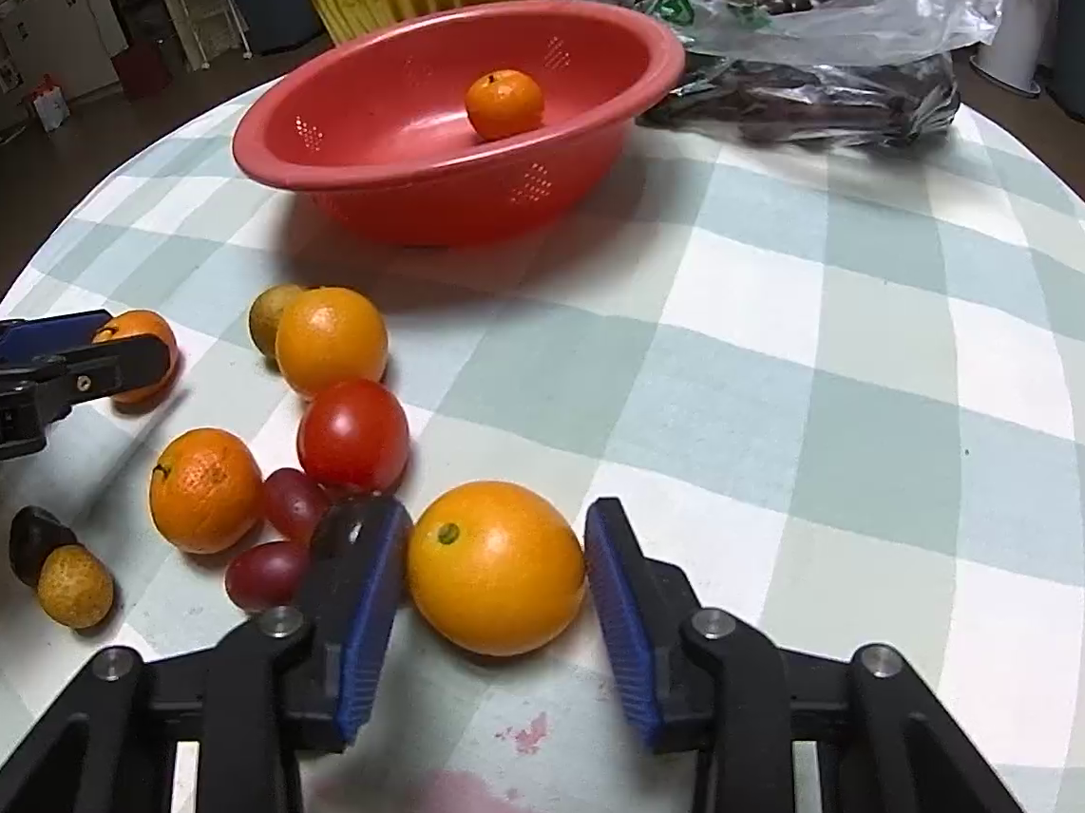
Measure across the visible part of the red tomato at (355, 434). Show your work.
Physical span ≈ 3.0 cm
Edge pixels: (297, 434), (409, 434)
Span in the image = 409 - 297 = 112 px
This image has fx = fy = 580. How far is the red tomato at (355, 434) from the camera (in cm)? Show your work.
Depth = focal length · physical span / span in the image = 580 · 3.0 / 112 = 15.5 cm
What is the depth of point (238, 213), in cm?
28.9
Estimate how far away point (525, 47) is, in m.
0.285
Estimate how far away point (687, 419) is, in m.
0.160
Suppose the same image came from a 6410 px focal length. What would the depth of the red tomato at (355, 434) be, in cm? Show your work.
Depth = focal length · physical span / span in the image = 6410 · 3.0 / 112 = 171.7 cm
